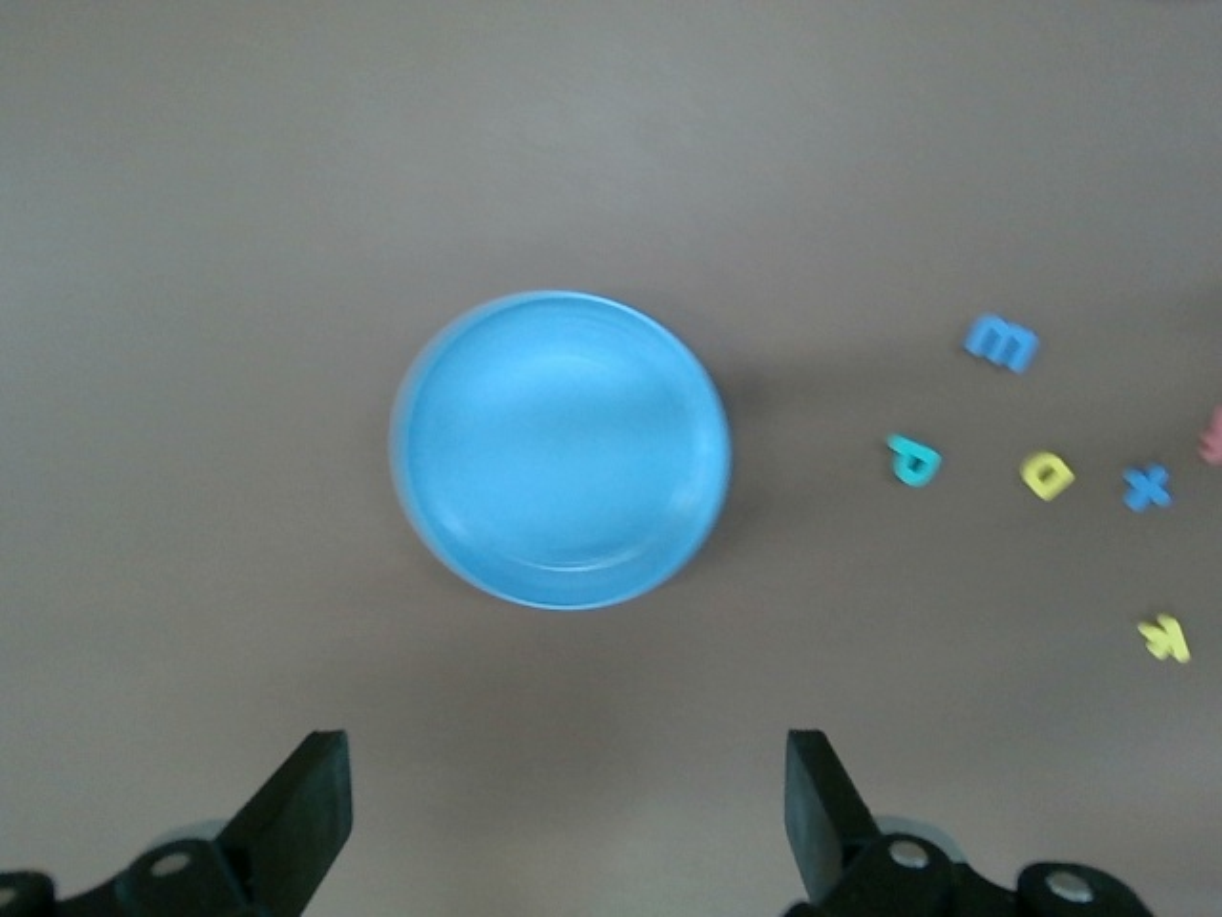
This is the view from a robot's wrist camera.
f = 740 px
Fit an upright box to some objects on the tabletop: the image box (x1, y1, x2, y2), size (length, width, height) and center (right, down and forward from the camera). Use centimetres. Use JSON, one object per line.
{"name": "blue plate", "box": [390, 292, 731, 609], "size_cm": [19.6, 19.2, 2.5], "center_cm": [-3.0, -0.2, 45.7]}

